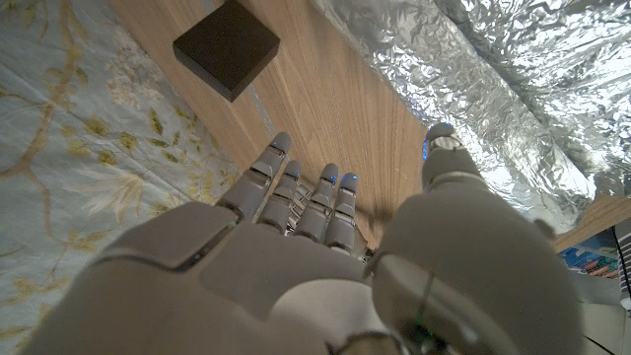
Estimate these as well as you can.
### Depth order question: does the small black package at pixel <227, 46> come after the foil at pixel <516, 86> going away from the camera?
Yes

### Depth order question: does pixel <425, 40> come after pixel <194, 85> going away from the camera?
No

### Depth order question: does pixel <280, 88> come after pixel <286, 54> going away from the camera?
Yes

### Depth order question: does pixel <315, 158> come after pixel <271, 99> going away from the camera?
Yes

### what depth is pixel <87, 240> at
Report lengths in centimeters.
Approximately 39.6 cm

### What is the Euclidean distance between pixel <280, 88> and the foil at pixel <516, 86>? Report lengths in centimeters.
Approximately 26.9 cm

